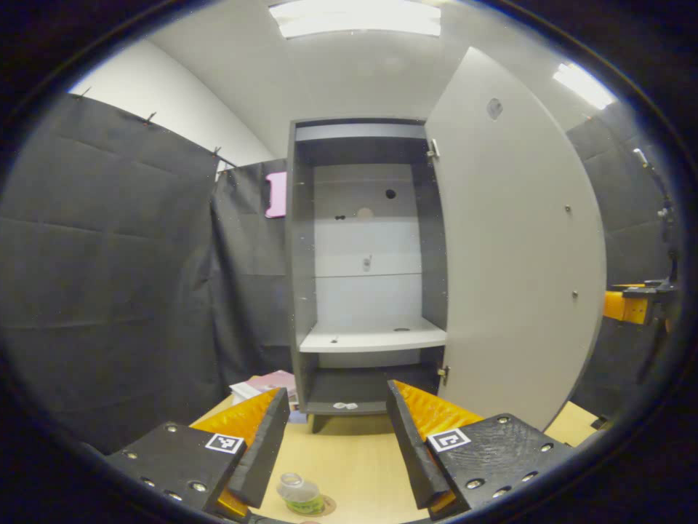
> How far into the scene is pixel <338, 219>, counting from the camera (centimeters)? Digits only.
84.3
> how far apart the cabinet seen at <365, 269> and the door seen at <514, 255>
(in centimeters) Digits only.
57.9
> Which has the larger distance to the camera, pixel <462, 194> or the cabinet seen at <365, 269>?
cabinet seen at <365, 269>
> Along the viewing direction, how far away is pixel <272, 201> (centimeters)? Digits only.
130.3
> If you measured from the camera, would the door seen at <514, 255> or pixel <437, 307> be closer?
door seen at <514, 255>
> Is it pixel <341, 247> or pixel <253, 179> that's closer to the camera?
pixel <341, 247>
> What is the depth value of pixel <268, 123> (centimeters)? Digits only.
227.1
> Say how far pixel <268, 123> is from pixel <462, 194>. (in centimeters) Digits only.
283.5
